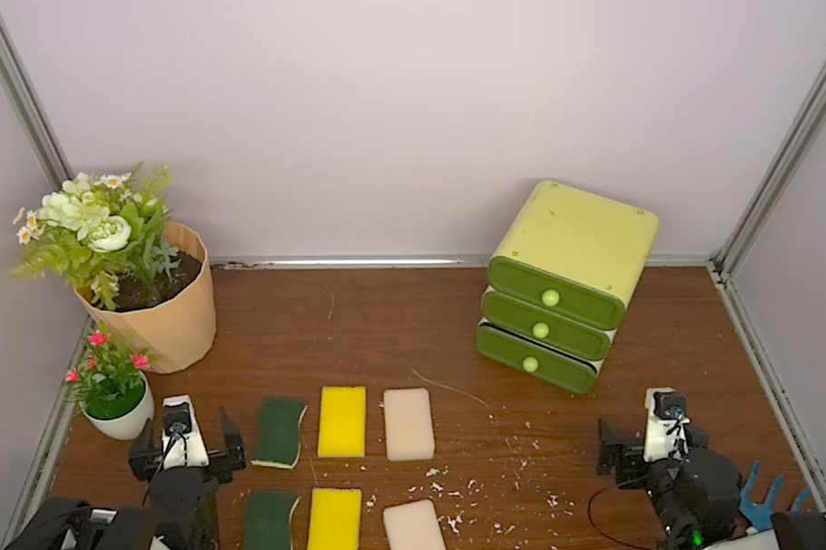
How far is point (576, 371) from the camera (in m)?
0.998
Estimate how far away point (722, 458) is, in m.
0.729
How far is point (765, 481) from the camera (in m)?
0.949
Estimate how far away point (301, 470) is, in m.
0.966
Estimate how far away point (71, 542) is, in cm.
54.4
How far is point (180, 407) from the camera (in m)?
0.772
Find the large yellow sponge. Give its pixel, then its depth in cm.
(335, 524), 90.2 cm
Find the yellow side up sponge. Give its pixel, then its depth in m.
(343, 411), 1.016 m
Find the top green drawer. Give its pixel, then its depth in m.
(538, 285), 0.927 m
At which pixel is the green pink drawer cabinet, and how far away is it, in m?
(561, 277), 0.915 m
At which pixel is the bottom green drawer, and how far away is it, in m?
(537, 362), 1.031 m
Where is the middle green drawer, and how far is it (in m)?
(524, 320), 0.975 m
